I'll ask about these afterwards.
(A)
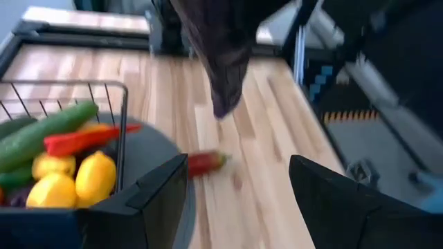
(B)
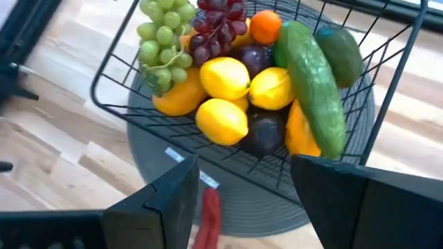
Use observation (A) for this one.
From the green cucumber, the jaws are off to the right as seen in the photo.
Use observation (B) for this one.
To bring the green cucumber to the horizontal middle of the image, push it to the left.
